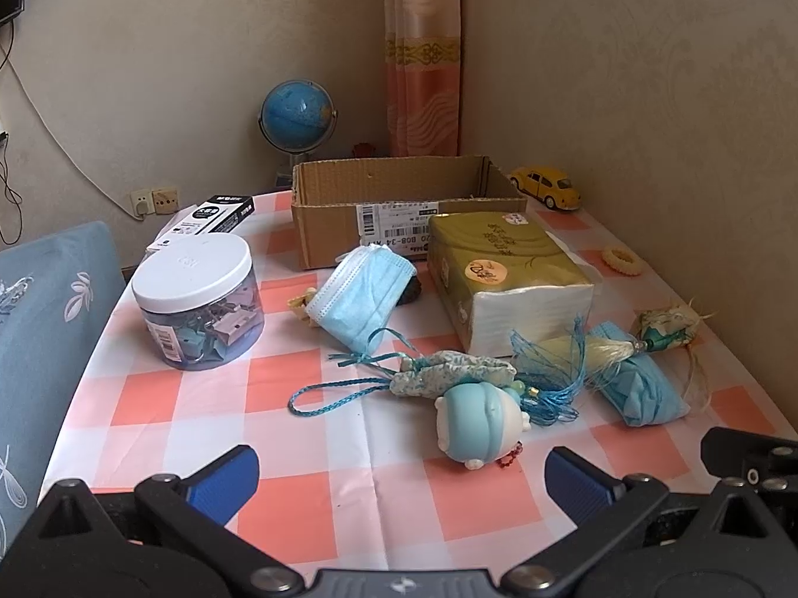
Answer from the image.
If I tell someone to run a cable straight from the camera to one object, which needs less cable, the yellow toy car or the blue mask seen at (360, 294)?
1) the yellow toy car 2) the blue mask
2

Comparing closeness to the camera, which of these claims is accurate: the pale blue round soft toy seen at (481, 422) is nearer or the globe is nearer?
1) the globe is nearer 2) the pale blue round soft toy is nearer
2

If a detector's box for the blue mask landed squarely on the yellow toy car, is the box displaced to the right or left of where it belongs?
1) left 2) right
2

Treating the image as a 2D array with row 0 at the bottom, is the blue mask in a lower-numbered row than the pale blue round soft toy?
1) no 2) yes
1

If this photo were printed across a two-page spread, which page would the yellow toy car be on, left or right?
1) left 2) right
2

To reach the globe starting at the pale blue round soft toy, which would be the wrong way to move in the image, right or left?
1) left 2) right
2

